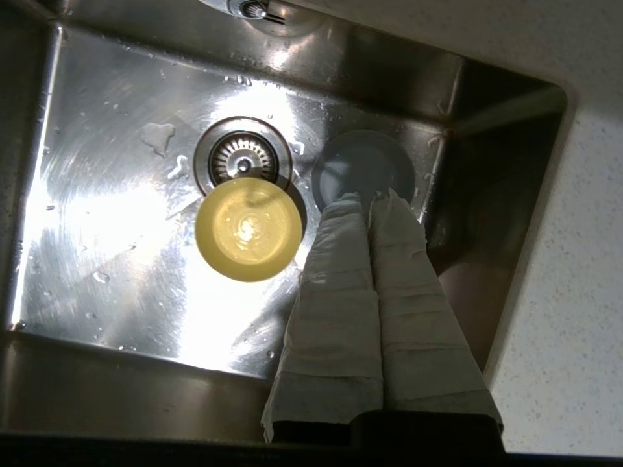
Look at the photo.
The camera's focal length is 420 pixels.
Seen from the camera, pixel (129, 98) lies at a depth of 483 mm.
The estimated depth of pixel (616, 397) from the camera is 336 mm.
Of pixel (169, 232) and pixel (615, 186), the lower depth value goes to pixel (615, 186).
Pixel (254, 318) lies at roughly 511 mm from the camera.
